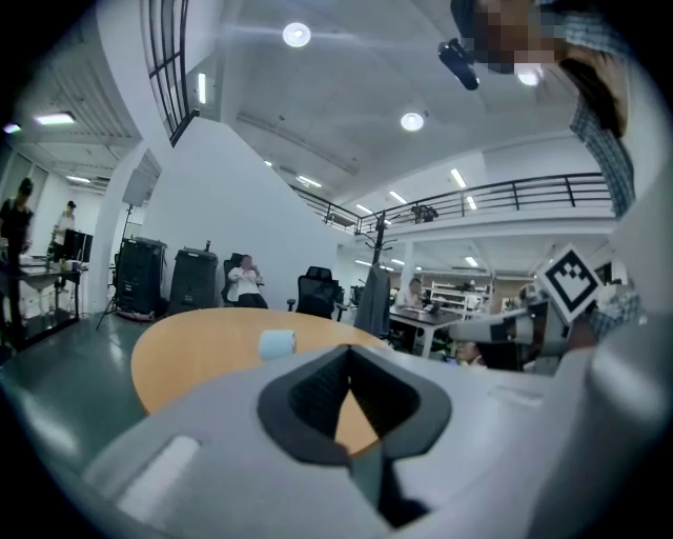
I need the depth offset of the point at column 427, row 190 relative to the point at column 277, row 343, please. 13.6 feet
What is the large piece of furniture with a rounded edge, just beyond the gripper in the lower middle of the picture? A wooden table
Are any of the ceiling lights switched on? Yes, several of the ceiling lights are switched on.
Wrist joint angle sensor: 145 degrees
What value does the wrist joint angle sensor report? The wrist joint angle sensor reports 145 degrees.
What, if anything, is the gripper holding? Nothing
